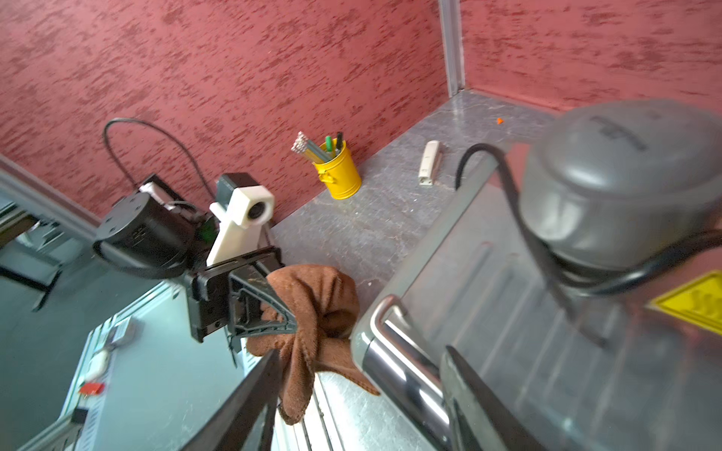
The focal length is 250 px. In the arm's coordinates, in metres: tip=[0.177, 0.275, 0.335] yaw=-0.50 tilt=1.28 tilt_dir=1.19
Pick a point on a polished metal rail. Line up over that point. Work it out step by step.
Polished metal rail: at (402, 352)
Spot straight below the gripper: (391, 397)
Gap right in the picture ≈ 0.011 m
Gap up in the picture ≈ 0.015 m
Picture right, in the arm's axes = (cos(yaw), sin(yaw)) = (cos(-0.50), sin(-0.50)) = (0.878, -0.479)
Picture up, in the arm's axes = (-sin(yaw), cos(yaw)) = (0.479, 0.878)
Move = gap right × picture right + gap up × picture up = 0.011 × (0.878, -0.479) + 0.015 × (0.479, 0.878) = (0.017, 0.008) m
New position = tip + move = (0.177, 0.275) + (0.017, 0.008) = (0.194, 0.283) m
Distance to move = √(0.017² + 0.008²) = 0.019 m
Already lined up (within 0.02 m)? 0.019 < 0.02, so yes
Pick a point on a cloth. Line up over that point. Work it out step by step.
Cloth: at (313, 313)
Spot straight below the gripper: (391, 397)
Gap right in the picture ≈ -0.069 m
Gap up in the picture ≈ 0.068 m
Picture right, in the arm's axes = (cos(yaw), sin(yaw)) = (cos(-0.50), sin(-0.50)) = (0.878, -0.479)
Picture up, in the arm's axes = (-sin(yaw), cos(yaw)) = (0.479, 0.878)
Move = gap right × picture right + gap up × picture up = -0.069 × (0.878, -0.479) + 0.068 × (0.479, 0.878) = (-0.028, 0.093) m
New position = tip + move = (0.177, 0.275) + (-0.028, 0.093) = (0.149, 0.368) m
Distance to move = √((-0.028)² + 0.093²) = 0.097 m
Already lined up (within 0.02 m)? 0.097 ≥ 0.02, so no
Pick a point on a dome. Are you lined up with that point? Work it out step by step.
Dome: at (625, 183)
Spot straight below the gripper: (391, 397)
Gap right in the picture ≈ 0.117 m
Gap up in the picture ≈ 0.053 m
Picture right, in the arm's axes = (cos(yaw), sin(yaw)) = (cos(-0.50), sin(-0.50)) = (0.878, -0.479)
Picture up, in the arm's axes = (-sin(yaw), cos(yaw)) = (0.479, 0.878)
Move = gap right × picture right + gap up × picture up = 0.117 × (0.878, -0.479) + 0.053 × (0.479, 0.878) = (0.128, -0.010) m
New position = tip + move = (0.177, 0.275) + (0.128, -0.010) = (0.305, 0.265) m
Distance to move = √(0.128² + (-0.010)²) = 0.128 m
Lined up (within 0.02 m)? 0.128 ≥ 0.02, so no
